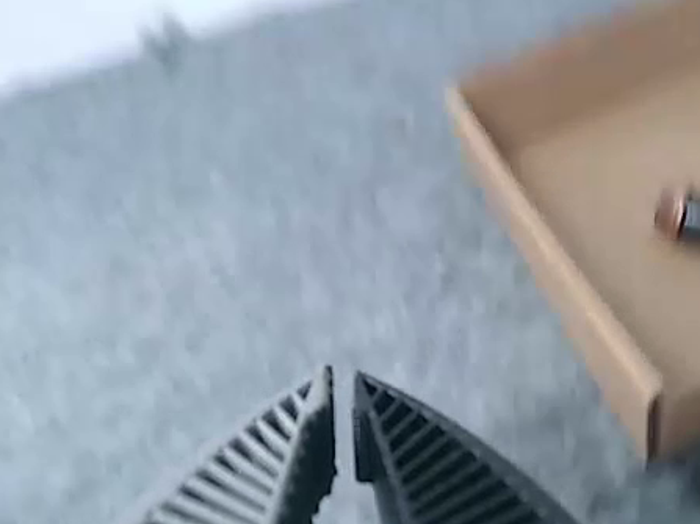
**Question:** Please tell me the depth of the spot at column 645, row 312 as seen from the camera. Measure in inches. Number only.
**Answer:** 9.3

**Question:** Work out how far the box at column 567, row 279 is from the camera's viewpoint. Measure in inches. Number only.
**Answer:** 8.2

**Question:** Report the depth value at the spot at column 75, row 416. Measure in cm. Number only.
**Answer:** 28.4

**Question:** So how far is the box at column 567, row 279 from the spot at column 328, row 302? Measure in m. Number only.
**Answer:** 0.104

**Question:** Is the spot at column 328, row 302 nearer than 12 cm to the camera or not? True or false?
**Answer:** False

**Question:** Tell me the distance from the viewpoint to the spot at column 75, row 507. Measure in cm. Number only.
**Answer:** 25.9

